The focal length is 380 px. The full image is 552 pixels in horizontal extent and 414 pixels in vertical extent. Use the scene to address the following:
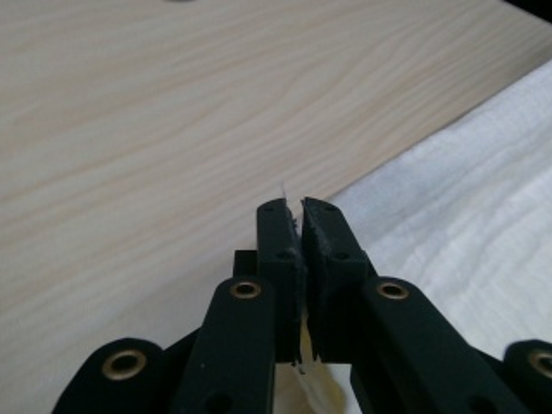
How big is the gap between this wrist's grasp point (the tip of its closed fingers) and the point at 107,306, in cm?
8.6

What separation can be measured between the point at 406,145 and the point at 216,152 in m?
0.111

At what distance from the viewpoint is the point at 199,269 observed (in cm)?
16.0

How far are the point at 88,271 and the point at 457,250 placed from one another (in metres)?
0.162

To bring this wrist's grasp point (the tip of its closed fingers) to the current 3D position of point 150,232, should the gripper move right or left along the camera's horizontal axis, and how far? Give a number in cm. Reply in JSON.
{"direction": "left", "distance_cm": 6.2}

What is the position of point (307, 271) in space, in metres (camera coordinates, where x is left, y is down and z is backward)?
(-0.008, 0.016, -0.092)

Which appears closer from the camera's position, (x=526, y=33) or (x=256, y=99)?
(x=256, y=99)

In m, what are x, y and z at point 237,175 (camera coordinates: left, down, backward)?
(0.020, -0.017, -0.194)

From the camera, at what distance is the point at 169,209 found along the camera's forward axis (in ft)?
0.579

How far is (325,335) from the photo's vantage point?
0.263 feet

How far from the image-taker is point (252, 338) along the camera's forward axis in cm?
6.0

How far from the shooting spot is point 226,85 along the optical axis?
23.6cm

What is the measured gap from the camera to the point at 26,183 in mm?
176

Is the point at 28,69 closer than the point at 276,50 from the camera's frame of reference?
Yes

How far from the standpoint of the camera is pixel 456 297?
0.521 ft

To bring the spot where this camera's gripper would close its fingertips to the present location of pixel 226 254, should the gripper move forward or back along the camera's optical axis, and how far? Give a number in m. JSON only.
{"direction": "forward", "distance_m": 0.052}

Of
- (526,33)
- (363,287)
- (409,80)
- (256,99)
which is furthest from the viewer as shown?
(526,33)

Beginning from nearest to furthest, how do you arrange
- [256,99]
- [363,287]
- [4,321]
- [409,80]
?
1. [363,287]
2. [4,321]
3. [256,99]
4. [409,80]

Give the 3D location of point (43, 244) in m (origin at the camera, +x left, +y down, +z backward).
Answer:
(0.101, 0.016, -0.158)

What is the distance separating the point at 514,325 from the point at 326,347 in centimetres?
11.5

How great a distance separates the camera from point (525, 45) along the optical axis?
12.14 inches

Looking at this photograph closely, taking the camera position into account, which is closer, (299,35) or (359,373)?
(359,373)

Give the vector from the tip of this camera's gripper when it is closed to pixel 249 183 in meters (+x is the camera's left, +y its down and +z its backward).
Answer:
(0.019, -0.019, -0.077)

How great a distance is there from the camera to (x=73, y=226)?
165 millimetres

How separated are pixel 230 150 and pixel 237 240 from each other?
0.057 meters

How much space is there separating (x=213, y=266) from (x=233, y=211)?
0.101 ft

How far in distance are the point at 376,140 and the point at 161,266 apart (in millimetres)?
141
